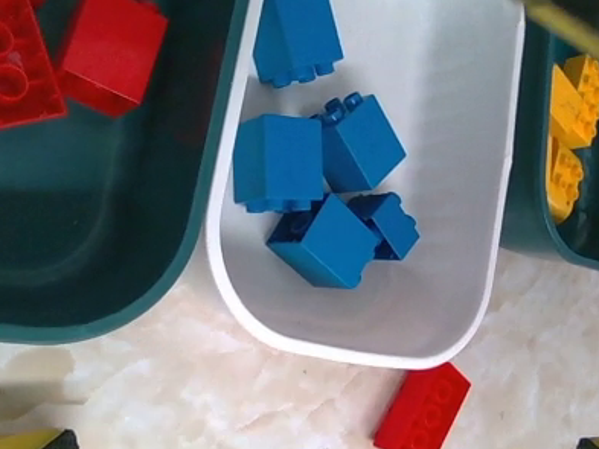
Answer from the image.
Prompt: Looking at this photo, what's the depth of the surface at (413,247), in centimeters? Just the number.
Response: 34.2

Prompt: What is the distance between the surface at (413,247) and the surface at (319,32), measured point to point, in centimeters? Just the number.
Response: 12.9

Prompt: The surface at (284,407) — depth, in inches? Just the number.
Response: 12.2

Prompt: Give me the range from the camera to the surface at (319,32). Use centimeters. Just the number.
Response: 29.1

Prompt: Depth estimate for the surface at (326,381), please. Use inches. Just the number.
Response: 12.8

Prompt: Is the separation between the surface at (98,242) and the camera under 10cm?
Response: no

